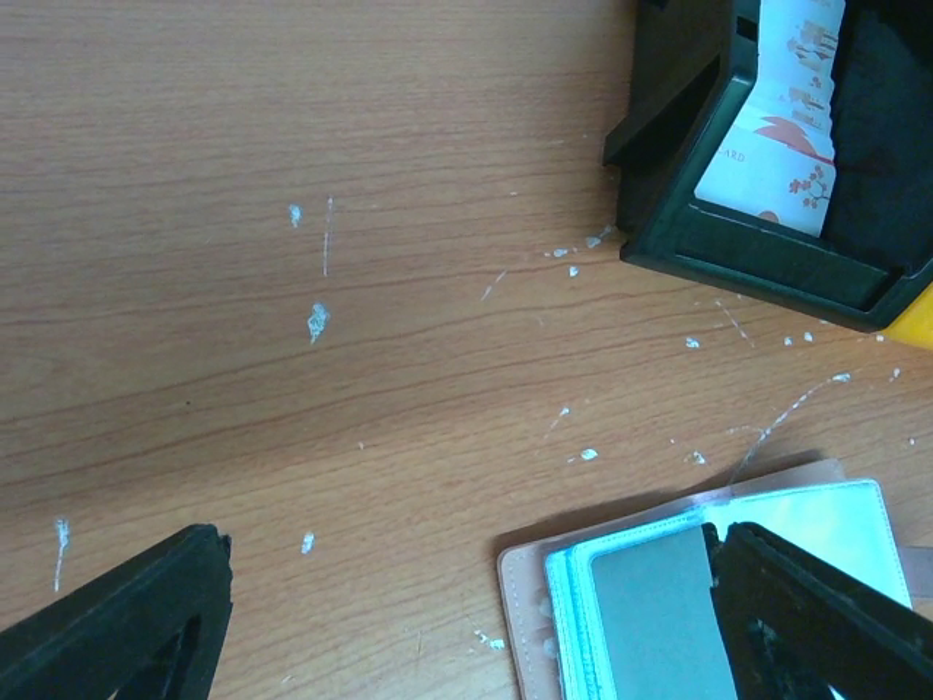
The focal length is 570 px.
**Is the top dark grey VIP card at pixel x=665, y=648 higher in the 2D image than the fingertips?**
No.

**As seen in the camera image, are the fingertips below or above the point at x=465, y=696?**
In the camera image, the fingertips are above the point at x=465, y=696.

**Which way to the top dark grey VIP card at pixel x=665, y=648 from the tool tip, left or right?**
Pretty sure it's right.

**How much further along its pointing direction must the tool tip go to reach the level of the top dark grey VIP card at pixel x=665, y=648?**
About 60 millimetres, forward only.

